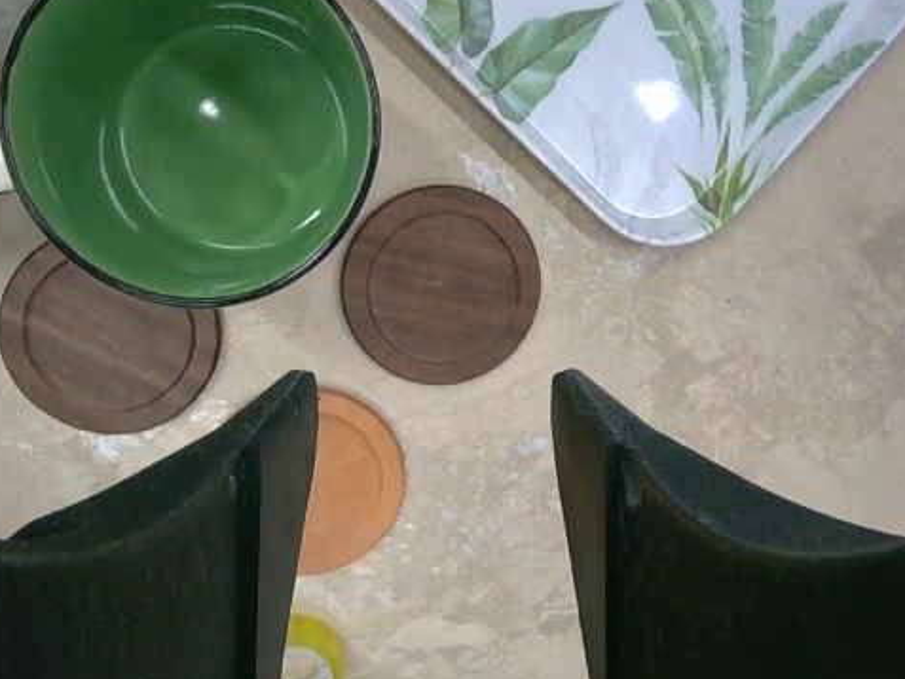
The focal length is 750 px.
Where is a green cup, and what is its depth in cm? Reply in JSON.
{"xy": [188, 109], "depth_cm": 29.6}
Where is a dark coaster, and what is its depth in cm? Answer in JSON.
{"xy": [441, 270], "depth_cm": 33.2}
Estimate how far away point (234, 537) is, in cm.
9.0
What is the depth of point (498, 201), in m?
0.33
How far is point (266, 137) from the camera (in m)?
0.30
